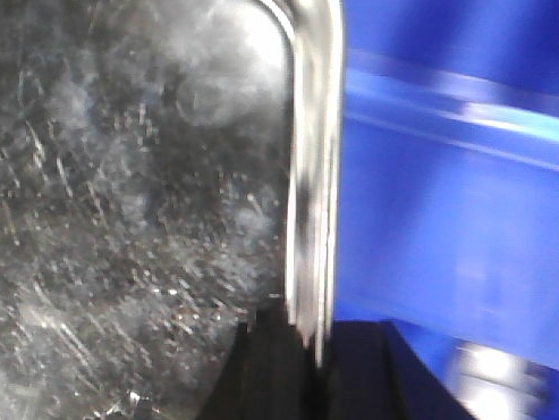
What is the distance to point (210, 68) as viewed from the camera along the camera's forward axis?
0.13m

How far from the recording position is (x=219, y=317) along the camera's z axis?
0.451 feet

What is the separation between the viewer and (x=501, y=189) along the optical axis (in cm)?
25.8

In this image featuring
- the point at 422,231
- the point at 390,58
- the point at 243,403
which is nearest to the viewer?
the point at 243,403

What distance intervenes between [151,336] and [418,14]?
467 millimetres

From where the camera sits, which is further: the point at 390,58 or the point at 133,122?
the point at 390,58

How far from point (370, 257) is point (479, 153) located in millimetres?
95

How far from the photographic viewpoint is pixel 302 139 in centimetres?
13.1

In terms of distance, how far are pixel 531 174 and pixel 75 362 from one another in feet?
0.66

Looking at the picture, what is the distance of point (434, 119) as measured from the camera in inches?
9.34

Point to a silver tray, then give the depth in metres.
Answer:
[115,181], 0.136 metres

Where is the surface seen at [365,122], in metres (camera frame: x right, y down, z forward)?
(0.039, -0.039, 0.249)

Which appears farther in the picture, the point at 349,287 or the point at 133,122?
the point at 349,287

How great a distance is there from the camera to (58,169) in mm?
140

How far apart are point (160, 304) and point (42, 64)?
2.49 inches

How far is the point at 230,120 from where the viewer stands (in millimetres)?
128

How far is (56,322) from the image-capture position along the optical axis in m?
0.14

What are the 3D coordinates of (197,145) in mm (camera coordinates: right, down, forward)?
(-19, -15, 132)
